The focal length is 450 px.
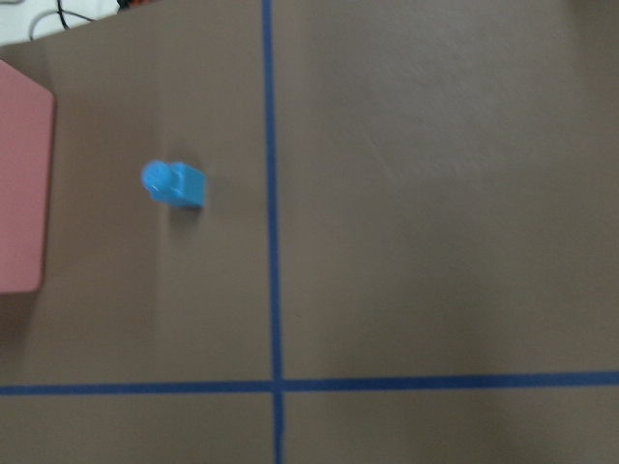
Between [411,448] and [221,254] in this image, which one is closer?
[411,448]

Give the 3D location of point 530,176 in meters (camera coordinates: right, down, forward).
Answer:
(0.168, -0.041, 0.341)

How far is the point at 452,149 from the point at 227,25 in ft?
0.826

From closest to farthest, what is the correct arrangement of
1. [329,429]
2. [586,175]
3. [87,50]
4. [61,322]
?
[586,175] < [329,429] < [61,322] < [87,50]

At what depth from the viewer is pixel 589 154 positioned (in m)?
0.331

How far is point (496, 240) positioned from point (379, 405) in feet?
0.514

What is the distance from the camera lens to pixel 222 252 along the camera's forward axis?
0.407m

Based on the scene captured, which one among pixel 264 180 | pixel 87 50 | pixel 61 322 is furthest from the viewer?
pixel 87 50

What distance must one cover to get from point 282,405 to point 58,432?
23.4 cm

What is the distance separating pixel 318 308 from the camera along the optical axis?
37.4 centimetres

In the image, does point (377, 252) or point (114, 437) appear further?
point (114, 437)

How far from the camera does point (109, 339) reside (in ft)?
1.407

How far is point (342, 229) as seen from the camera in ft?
1.241

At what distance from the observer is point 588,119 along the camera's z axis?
33.5 cm

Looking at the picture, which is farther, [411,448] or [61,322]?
[61,322]

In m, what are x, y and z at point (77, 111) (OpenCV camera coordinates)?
(-0.252, -0.129, 0.483)

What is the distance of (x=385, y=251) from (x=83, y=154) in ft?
1.095

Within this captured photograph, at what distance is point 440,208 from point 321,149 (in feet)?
0.376

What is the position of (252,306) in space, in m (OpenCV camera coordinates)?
(-0.051, 0.067, 0.391)

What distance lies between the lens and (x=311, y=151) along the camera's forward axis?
396 millimetres

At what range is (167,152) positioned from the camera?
1.445ft

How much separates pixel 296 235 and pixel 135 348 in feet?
0.616

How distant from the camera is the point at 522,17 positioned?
1.179 feet
